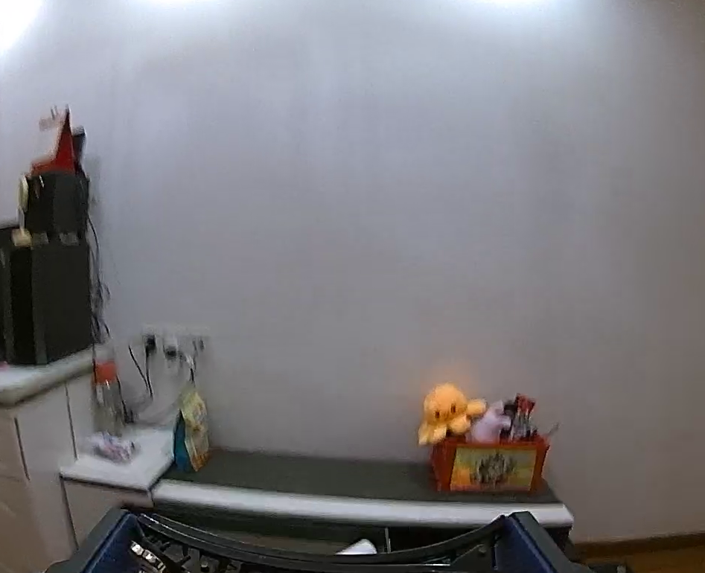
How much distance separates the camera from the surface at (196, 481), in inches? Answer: approx. 44 inches
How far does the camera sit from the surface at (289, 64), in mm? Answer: approx. 1365 millimetres
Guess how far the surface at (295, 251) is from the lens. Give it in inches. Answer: approx. 54 inches
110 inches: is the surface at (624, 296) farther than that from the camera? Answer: nope
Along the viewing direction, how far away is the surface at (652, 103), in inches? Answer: approx. 53 inches
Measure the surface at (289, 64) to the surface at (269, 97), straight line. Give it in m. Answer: approx. 0.14 metres
